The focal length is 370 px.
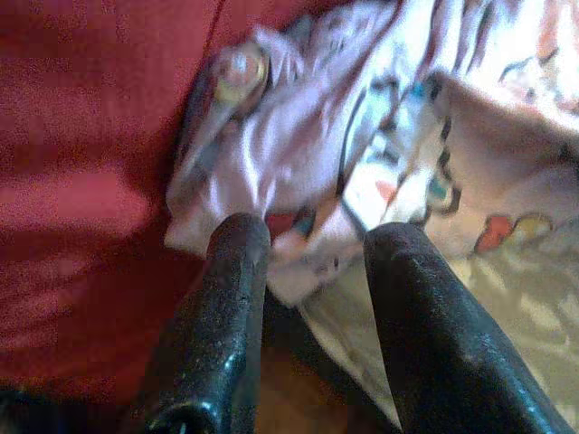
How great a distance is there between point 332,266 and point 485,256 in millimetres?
161

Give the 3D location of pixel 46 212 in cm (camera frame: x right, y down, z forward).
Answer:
(-15.0, -0.3, 22.6)

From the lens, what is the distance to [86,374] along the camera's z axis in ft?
1.588

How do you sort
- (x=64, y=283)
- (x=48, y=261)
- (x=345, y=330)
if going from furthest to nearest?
(x=345, y=330)
(x=64, y=283)
(x=48, y=261)

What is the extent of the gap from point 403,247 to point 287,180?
0.253 m

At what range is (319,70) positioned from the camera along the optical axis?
0.374m

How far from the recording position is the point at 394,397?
0.249 ft

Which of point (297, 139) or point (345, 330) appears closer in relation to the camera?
point (297, 139)

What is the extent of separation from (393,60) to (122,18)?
0.308m

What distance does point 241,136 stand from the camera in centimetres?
33.1

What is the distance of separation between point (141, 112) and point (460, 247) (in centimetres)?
30.3

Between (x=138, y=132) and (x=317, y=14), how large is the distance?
277 mm

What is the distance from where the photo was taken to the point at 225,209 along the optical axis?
0.326 metres

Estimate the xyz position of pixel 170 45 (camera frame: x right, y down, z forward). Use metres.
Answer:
(-0.068, -0.098, 0.208)

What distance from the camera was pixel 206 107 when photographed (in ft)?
0.938

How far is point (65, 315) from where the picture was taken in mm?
353

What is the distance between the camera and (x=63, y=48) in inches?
6.01

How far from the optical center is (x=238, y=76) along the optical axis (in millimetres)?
288

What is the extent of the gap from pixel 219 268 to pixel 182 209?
11.08 inches

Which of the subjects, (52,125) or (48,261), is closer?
(52,125)

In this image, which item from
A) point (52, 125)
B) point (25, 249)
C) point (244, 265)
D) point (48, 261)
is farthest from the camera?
point (48, 261)

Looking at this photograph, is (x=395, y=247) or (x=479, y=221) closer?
(x=395, y=247)

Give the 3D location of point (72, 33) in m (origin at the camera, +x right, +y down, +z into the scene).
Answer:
(-0.089, -0.075, 0.150)
